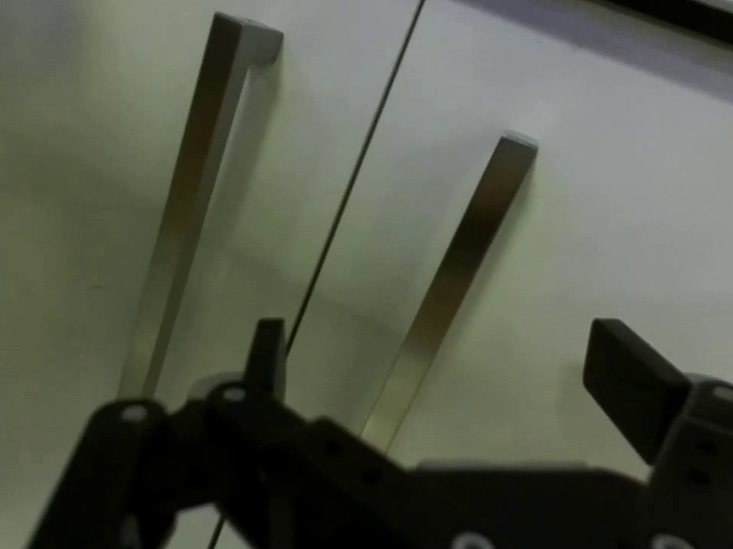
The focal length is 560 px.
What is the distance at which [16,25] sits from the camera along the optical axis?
0.248 m

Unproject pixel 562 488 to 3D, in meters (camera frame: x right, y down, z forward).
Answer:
(0.032, 0.035, 0.093)

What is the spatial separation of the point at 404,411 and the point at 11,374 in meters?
0.252

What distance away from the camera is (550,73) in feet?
0.641

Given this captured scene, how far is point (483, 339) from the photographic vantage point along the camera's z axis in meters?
0.235

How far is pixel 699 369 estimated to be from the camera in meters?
0.214

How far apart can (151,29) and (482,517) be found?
23.0cm

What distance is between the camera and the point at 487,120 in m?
0.207

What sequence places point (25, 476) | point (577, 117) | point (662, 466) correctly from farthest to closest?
point (25, 476) → point (577, 117) → point (662, 466)

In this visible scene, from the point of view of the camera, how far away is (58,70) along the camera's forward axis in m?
0.250

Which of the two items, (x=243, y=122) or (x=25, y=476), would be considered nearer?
(x=243, y=122)

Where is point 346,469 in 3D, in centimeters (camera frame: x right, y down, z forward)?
(-0.3, 3.0, 8.6)

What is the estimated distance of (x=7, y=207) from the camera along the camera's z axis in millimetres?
285

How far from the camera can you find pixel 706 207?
19.6 centimetres

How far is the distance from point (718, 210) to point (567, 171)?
4.9 centimetres

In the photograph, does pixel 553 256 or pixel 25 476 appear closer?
pixel 553 256

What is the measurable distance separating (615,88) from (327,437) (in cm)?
15.9

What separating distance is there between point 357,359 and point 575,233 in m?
0.107

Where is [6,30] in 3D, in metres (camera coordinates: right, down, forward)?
(-0.167, -0.114, 0.250)

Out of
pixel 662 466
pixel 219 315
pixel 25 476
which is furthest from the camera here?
pixel 25 476

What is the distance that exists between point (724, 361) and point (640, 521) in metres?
0.163

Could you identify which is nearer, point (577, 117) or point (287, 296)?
point (577, 117)

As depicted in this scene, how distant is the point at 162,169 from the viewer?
251 millimetres
